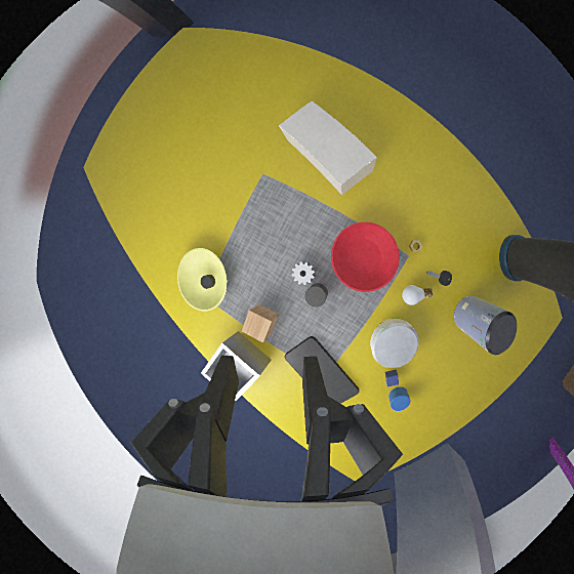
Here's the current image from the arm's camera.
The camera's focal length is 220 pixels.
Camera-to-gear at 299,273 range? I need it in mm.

366

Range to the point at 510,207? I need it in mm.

249

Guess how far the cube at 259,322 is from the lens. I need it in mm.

373

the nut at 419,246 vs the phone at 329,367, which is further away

phone

